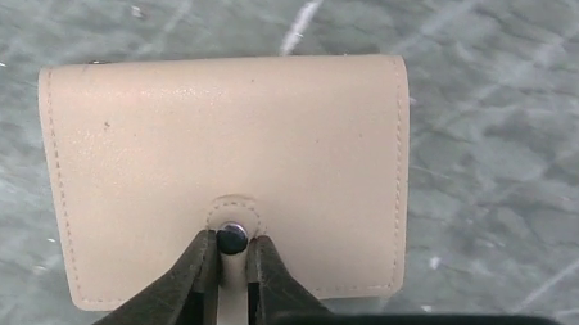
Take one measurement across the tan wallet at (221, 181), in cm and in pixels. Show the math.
Real span ≈ 10.4 cm
Opposite edges: (53, 188), (406, 174)
Apparent span = sqrt((406 - 53)^2 + (188 - 174)^2) = 353 px
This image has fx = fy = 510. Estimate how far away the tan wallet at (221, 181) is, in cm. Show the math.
Depth = focal length * real span / apparent span = 510 * 10.4 / 353 = 15.0 cm
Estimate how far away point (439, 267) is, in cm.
17.9
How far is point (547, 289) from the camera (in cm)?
18.6
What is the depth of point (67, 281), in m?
0.168
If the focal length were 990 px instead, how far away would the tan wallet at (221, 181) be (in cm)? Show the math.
Depth = focal length * real span / apparent span = 990 * 10.4 / 353 = 29.2 cm
